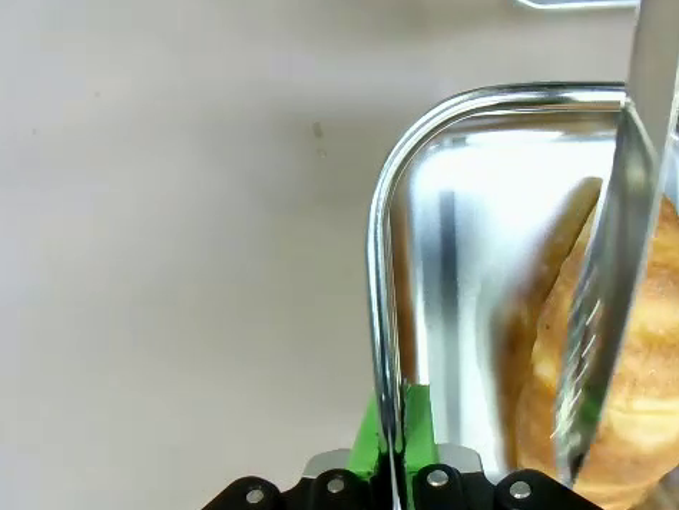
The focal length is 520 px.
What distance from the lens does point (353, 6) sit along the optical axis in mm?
302

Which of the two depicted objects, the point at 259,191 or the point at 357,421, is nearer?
the point at 259,191

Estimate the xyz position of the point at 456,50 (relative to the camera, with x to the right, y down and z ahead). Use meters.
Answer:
(0.073, -0.132, 0.311)

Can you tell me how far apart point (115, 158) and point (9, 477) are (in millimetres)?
273

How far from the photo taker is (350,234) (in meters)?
0.33

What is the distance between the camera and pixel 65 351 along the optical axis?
0.33 metres

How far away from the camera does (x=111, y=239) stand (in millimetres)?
315

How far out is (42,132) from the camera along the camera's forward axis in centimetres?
30.0

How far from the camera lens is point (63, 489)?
34.1 centimetres

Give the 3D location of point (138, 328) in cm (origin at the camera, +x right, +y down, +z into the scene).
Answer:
(-13.4, 4.8, 32.6)

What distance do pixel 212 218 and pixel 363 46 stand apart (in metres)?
0.14

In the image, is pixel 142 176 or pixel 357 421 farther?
pixel 357 421

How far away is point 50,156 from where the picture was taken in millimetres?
303

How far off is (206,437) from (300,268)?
0.14m

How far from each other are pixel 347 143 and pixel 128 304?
6.90 inches

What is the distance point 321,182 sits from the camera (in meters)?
0.32
